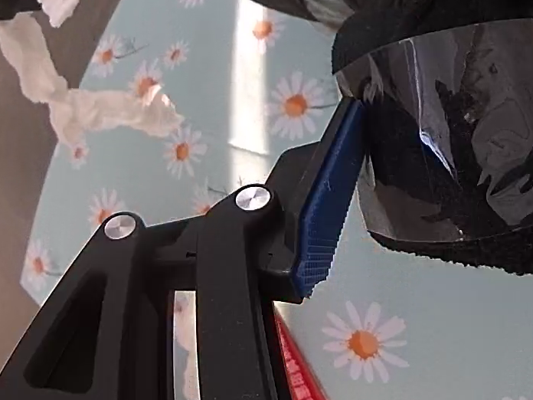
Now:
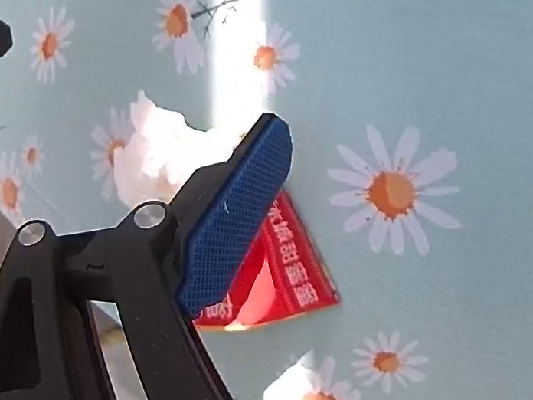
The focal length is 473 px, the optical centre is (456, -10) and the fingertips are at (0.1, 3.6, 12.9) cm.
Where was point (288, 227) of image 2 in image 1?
[295, 364]
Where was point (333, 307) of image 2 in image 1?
out of view
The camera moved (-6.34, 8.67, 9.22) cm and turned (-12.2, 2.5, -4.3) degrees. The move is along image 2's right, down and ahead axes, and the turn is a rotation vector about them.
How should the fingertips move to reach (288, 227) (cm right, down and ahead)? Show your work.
Match in image 1: (295, 364)
Lens distortion: too large to triangulate
Depth by eye ~ 20.0 cm
Right of the camera ~ -8.3 cm
Down from the camera ~ 11.6 cm
Offset = (right, down, depth) - fingertips = (-8.3, 11.6, 20.0) - (0.1, 3.6, 12.9) = (-8.4, 8.0, 7.1) cm
Between the fingers? no
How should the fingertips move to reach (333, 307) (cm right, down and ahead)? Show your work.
Match in image 1: out of view, so can't triangulate
Depth by eye ~ 19.0 cm
Right of the camera ~ -6.1 cm
Down from the camera ~ 15.7 cm
Offset = (right, down, depth) - fingertips = (-6.1, 15.7, 19.0) - (0.1, 3.6, 12.9) = (-6.2, 12.1, 6.1) cm
Between the fingers? no
